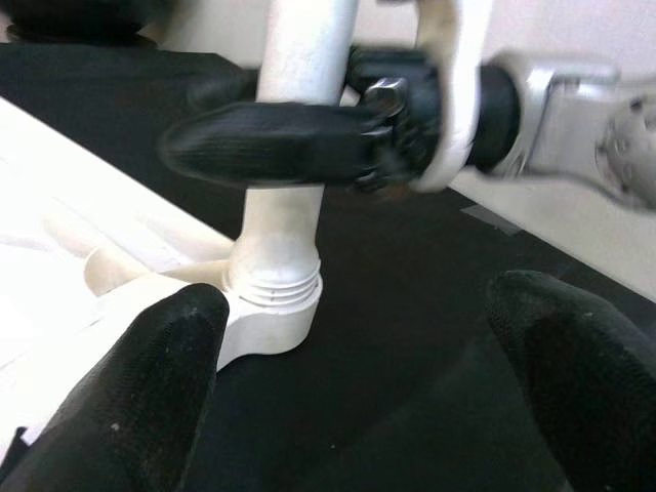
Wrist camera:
What's the range from the camera to the point at (453, 360)? A rough figure will do. Answer: Roughly 29 centimeters.
Find which of the point at (282, 473) and the point at (367, 285) lies farther from the camera. Answer: The point at (367, 285).
Length of the straight line joining the point at (592, 448) and the point at (453, 360)? A rough figure will do. Answer: Roughly 24 centimeters.
Of the point at (592, 448) and the point at (472, 217), which sits deeper in the scene? Answer: The point at (472, 217).
